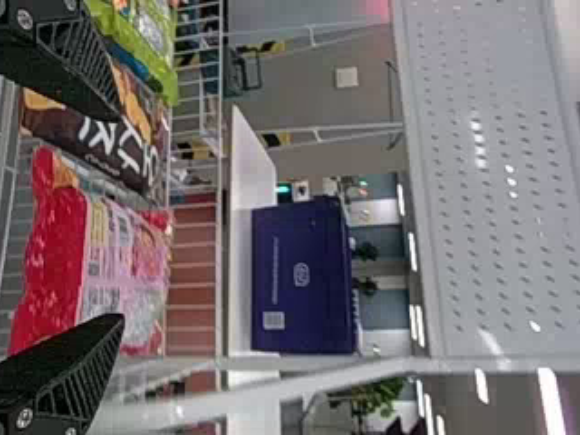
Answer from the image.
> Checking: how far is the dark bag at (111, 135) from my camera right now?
Approximately 39.7 centimetres.
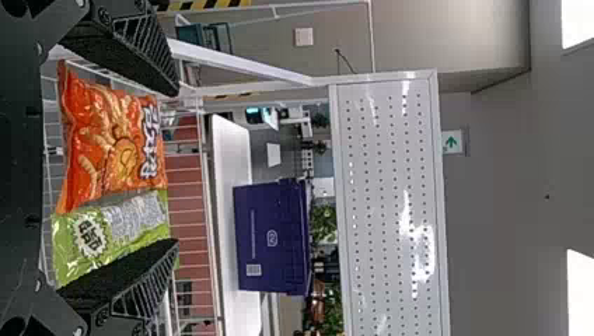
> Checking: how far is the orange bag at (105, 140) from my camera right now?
Approximately 31.4 centimetres.
